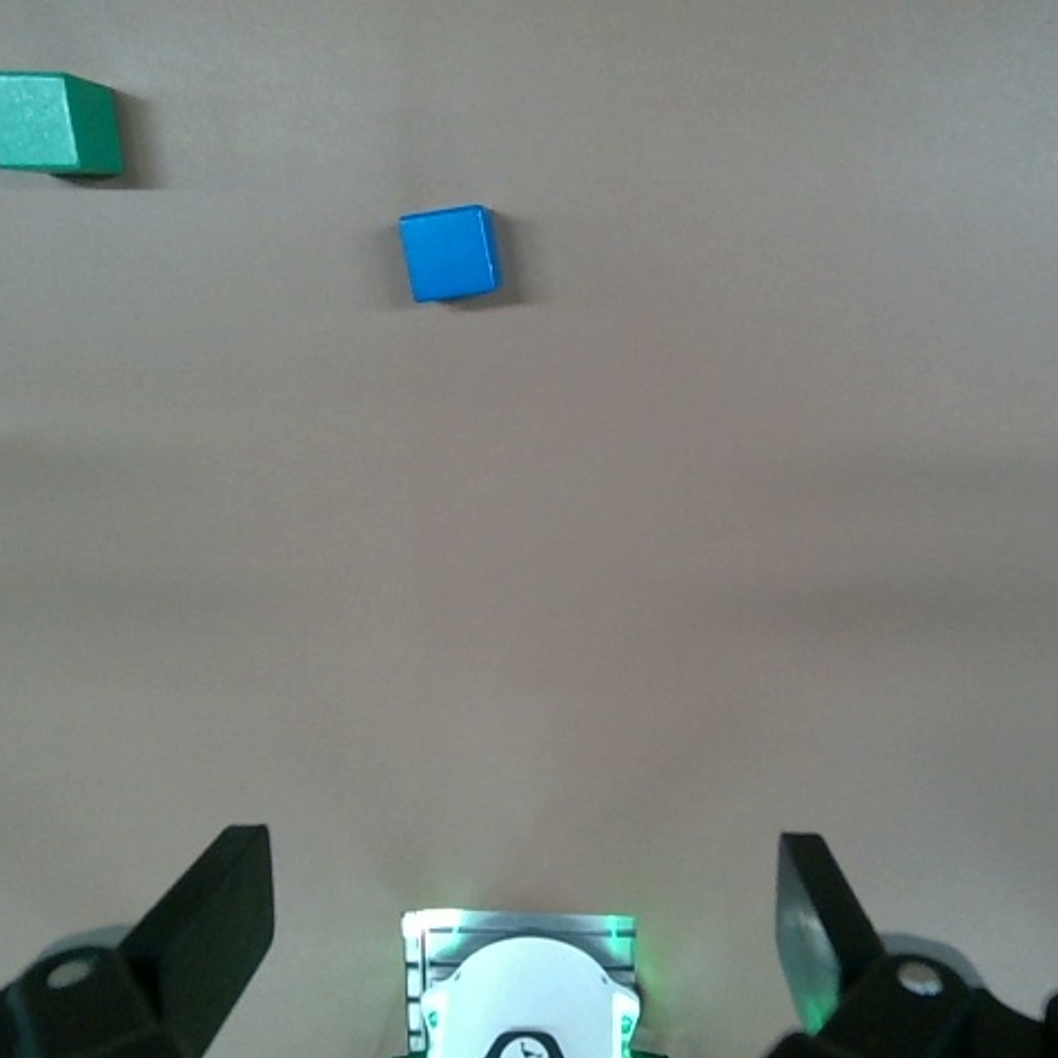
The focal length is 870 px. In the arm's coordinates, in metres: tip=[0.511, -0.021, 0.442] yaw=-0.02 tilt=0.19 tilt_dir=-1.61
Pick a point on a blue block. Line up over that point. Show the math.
Blue block: pixel (448, 243)
Where the gripper would land: (570, 432)
Gap right in the picture ≈ -0.068 m
Gap up in the picture ≈ 0.121 m
Picture right, in the arm's axes = (cos(yaw), sin(yaw)) = (cos(-0.02), sin(-0.02)) = (1.000, -0.020)
Picture up, in the arm's axes = (-sin(yaw), cos(yaw)) = (0.020, 1.000)
Move = gap right * picture right + gap up * picture up = -0.068 * (1.000, -0.020) + 0.121 * (0.020, 1.000) = (-0.066, 0.122) m
New position = tip + move = (0.511, -0.021) + (-0.066, 0.122) = (0.445, 0.101) m
Distance to move = sqrt((-0.066)^2 + 0.122^2) = 0.139 m
Lined up already (within 0.02 m)? 0.139 >= 0.02, so no
